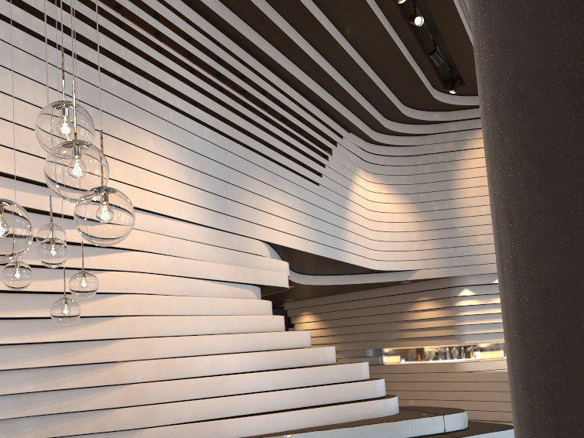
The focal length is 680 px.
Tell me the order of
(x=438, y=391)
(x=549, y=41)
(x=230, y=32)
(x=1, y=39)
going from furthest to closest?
(x=438, y=391), (x=230, y=32), (x=1, y=39), (x=549, y=41)

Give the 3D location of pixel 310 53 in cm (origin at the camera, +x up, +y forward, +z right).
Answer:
(218, 918, 24)

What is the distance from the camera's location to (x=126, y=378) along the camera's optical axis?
17.4 ft

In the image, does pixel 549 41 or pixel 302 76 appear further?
pixel 302 76

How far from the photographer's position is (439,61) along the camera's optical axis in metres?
10.6

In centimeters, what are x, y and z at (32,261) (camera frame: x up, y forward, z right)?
(-30, 476, -183)

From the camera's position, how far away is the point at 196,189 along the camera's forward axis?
6653 mm

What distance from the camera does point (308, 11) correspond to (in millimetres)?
8335

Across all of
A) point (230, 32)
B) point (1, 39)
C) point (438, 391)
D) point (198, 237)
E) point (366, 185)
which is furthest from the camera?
point (438, 391)

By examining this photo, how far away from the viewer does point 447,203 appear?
42.1 feet

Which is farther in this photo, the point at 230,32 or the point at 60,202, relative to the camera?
the point at 230,32

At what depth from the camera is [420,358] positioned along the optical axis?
46.7 feet

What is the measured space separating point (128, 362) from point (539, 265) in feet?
16.6

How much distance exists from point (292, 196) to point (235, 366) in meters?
3.41

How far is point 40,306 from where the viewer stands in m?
4.90

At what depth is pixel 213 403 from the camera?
18.6ft

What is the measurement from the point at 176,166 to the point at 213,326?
1.52 metres

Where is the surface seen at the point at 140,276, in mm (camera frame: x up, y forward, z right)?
(-477, 5591, -1254)

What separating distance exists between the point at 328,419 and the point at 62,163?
16.1ft

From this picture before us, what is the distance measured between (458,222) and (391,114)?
92.3 inches

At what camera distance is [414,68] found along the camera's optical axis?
10.9 m

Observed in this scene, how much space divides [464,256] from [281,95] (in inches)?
209

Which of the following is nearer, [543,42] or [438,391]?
[543,42]
